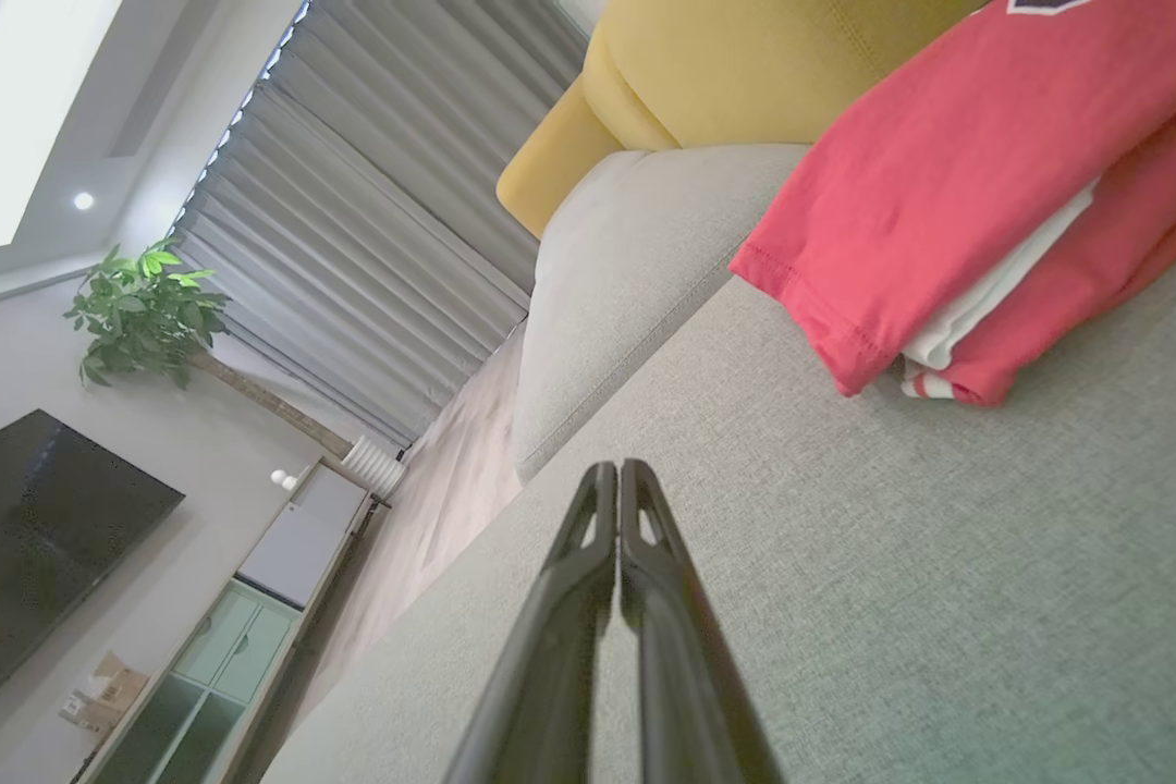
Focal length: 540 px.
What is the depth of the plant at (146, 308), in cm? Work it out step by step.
True size ≈ 67.8 cm
Edges: (144, 373), (148, 247)
Size in pixels = sqrt((148 - 144)^2 + (373 - 247)^2) = 126 px
Distance = focal length * true size / size in pixels = 540 * 67.8 / 126 = 290.6 cm
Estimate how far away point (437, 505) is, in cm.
233.0
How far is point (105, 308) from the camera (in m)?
2.636
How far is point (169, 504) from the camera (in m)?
2.442
